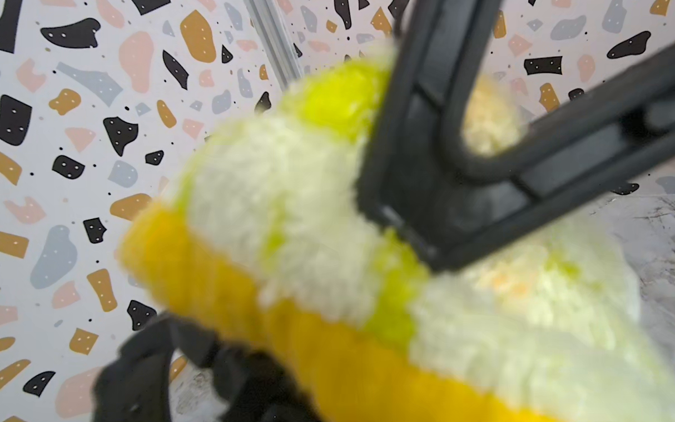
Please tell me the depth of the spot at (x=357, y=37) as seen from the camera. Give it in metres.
~0.631 meters
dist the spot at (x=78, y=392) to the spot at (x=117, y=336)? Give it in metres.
~0.064 meters
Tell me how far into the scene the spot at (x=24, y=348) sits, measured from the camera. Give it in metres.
~0.455 meters
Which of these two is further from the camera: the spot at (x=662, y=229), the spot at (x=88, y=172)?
the spot at (x=88, y=172)
